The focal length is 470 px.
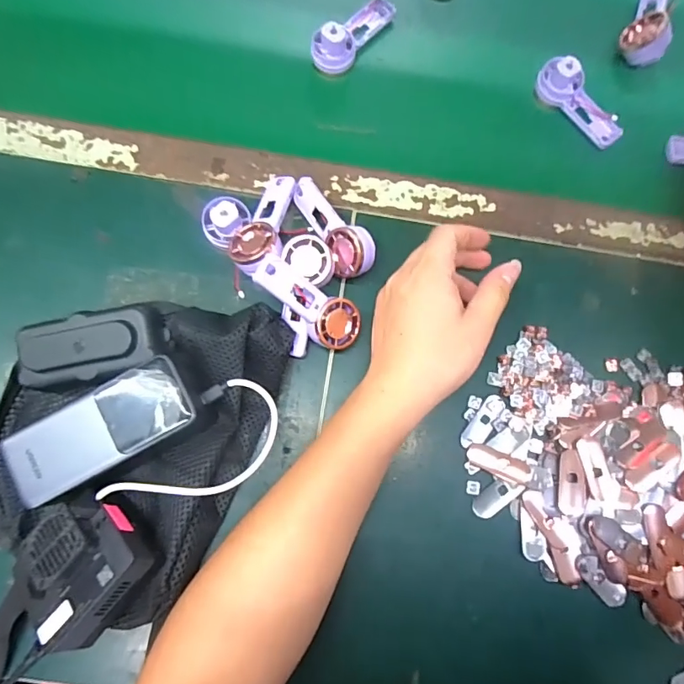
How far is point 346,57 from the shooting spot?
17.73 inches

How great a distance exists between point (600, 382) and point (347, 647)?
0.295m

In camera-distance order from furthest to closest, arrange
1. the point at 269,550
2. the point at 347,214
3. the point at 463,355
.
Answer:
the point at 347,214 > the point at 463,355 > the point at 269,550

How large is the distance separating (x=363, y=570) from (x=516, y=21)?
0.535 meters

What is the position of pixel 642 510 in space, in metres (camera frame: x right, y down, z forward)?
(0.236, 0.132, 0.355)

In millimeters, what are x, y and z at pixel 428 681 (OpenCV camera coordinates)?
(65, 255, 335)

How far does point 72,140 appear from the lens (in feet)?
1.408

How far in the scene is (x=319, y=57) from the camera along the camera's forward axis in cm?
44.8

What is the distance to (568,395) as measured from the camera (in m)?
0.380

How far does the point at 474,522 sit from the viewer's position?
36.1 centimetres

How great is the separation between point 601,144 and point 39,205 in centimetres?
50.1

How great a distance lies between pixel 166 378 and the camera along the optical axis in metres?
0.321

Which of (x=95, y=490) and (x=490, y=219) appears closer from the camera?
(x=95, y=490)

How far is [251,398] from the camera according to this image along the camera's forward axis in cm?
36.9

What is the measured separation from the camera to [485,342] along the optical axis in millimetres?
333

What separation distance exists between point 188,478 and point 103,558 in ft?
0.234

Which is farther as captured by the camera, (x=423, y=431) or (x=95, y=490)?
(x=423, y=431)

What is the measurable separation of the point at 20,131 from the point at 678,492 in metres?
0.627

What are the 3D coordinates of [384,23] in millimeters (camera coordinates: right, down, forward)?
(41, -300, 464)

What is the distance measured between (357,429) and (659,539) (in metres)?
0.262

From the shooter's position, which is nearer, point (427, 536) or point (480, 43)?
point (427, 536)

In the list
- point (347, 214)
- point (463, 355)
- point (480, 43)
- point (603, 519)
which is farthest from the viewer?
point (480, 43)

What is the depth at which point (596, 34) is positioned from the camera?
466 mm
